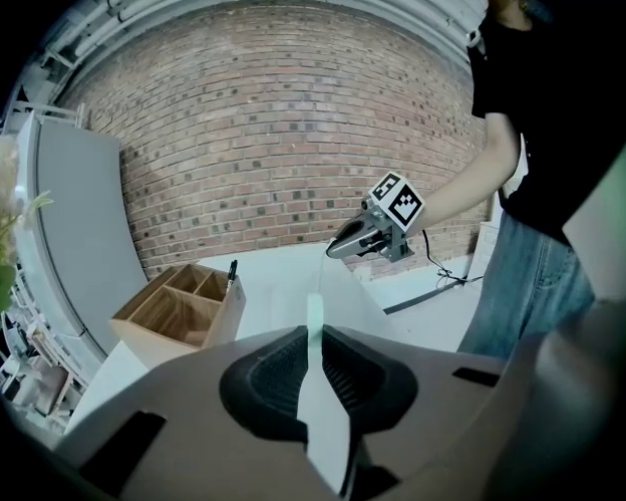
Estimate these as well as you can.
Of the tape at column 319, row 278 and the point at column 351, row 325, which one is farther from the camera?

The tape at column 319, row 278.

If you measured from the camera, how much farther would the point at column 272, row 118 be than the case at column 315, row 338? (Unit: millimeters)

495 millimetres.

More than 370 millimetres between the camera and the point at column 227, row 207? Reply YES or NO.

YES.

I'm trying to figure out if the point at column 189, row 301 or the point at column 192, row 234 is closer to the camera. Which?

The point at column 189, row 301.

What's the straight distance from the tape at column 319, row 278 over to the case at column 315, row 338? (Unit: millimeters)

319 millimetres.

What depth would a depth sensor at the camera report for the point at column 179, row 296? (Unit: millimeters)

202 millimetres.

Is the gap between the camera and the point at column 375, row 234 smaller than 500 millimetres? Reply YES or NO.

YES.

Kindly provide the distance between the point at column 375, row 234 and the point at column 351, row 325. (Unit: millimeters)

172 millimetres.

